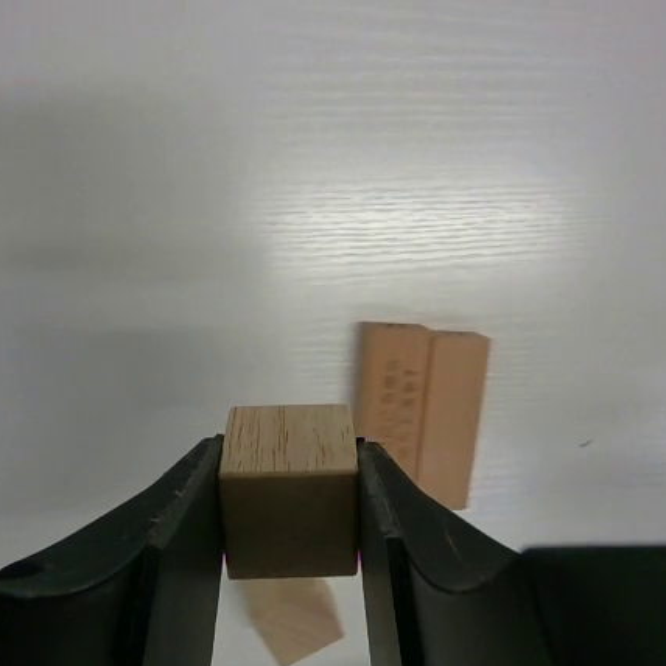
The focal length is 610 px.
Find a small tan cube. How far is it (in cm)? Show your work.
Position in the image: (290, 458)
Endpoints: (288, 406), (288, 576)
Size in the image = 576 - 406 = 170 px
True size ≈ 3.7 cm
Depth = focal length × true size / size in the image = 610 × 3.7 / 170 = 13.3 cm
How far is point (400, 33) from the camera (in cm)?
22.0
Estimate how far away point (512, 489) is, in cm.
27.8
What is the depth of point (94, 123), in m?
0.212
